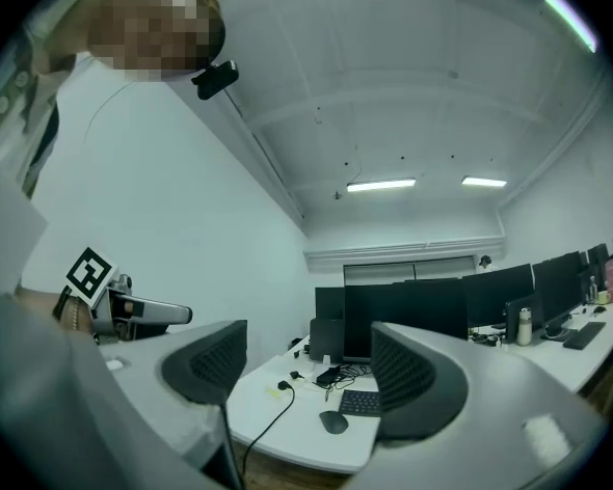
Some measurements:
How far is point (211, 190) from where the picture was taken? [m] Tell me briefly.

Estimated at 1.20m.

What is the distance between the camera and point (450, 225)? [m] Answer in a sentence.

It's about 3.06m away.

From the camera, how far is point (271, 379)? [m] Tell me briefly.

0.56m.

Please tell me the depth of point (283, 388) as seen from the camera. [m] Answer in a sentence.

I'd say 0.45m.

How far would I have to move to get from point (436, 266) to point (284, 136) in a straight line? [m] Tell me briefly.

roughly 4.46m

Any idea how far point (283, 388) is from point (211, 190)? [m] Tell me briefly.

Approximately 1.45m.

